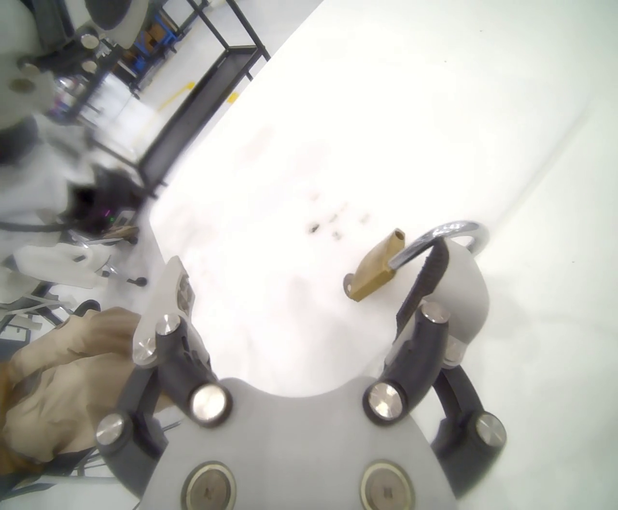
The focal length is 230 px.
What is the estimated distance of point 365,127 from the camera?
233 mm

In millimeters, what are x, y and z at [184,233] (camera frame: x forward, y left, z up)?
(334, 172, 21)

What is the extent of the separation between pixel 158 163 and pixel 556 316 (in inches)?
51.57

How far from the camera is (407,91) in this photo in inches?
8.73

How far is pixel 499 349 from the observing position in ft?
0.416

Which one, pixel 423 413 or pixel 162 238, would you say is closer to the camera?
pixel 423 413

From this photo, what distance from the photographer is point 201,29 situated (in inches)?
122.60

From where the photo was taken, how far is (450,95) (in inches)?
7.70

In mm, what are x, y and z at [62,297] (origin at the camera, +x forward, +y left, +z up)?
(1524, 1673, -341)

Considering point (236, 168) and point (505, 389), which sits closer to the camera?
point (505, 389)

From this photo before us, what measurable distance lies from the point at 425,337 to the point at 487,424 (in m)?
0.029

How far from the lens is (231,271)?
257 millimetres

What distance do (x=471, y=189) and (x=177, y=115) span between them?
1390mm

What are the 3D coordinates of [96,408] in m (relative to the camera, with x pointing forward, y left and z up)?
(0.498, 0.473, -0.367)

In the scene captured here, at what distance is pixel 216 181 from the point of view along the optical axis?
0.341 meters

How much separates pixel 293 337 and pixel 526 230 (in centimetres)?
18.0

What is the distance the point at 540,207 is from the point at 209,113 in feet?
3.652

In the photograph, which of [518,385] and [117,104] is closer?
[518,385]

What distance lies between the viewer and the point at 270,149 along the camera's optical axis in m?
0.301

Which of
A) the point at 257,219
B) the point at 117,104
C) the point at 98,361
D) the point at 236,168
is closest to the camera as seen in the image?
the point at 257,219

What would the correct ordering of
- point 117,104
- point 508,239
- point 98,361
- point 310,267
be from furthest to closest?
point 117,104
point 98,361
point 310,267
point 508,239

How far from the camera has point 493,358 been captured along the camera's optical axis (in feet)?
0.417

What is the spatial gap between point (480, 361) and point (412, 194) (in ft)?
0.401
